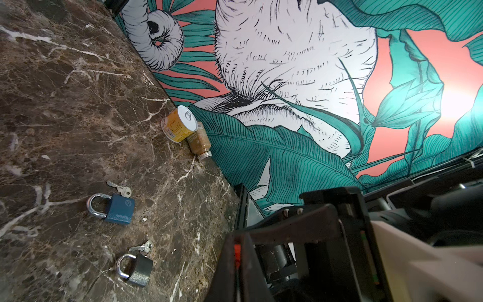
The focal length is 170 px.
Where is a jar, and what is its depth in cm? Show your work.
Pixel: (198, 142)
Opposite edges: (189, 145), (207, 137)
Span in the image = sqrt((207 - 189)^2 + (145 - 137)^2) = 20 px
Physical span: about 5.9 cm
Distance from the camera = focal length * physical span / span in the image = 170 * 5.9 / 20 = 50.2 cm
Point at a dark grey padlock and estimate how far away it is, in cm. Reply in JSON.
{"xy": [138, 277], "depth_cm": 23.7}
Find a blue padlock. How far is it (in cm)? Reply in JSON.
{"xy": [119, 210], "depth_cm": 25.5}
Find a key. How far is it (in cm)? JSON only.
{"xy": [124, 191], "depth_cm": 28.8}
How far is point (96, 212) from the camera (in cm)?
23.3
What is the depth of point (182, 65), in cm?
58.8
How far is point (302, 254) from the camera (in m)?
0.152
